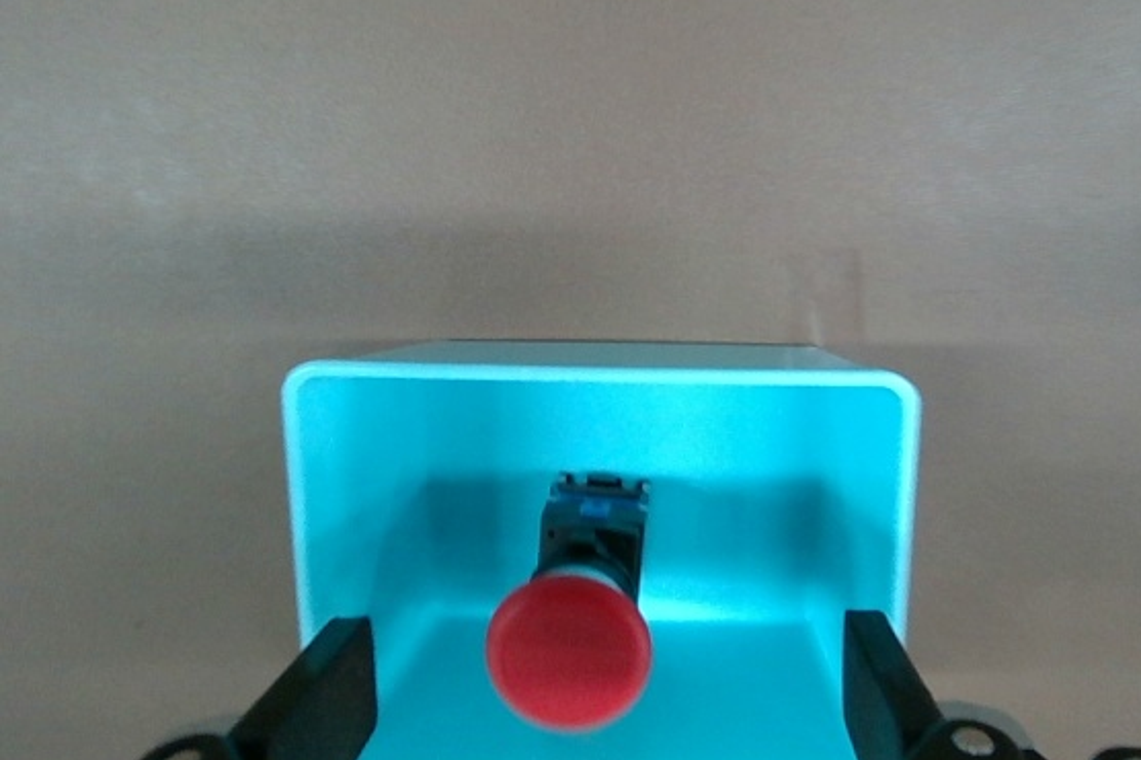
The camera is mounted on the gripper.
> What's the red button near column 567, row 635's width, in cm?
Best guess: 3.8 centimeters.
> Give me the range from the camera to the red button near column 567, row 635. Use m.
Approximately 0.183 meters.
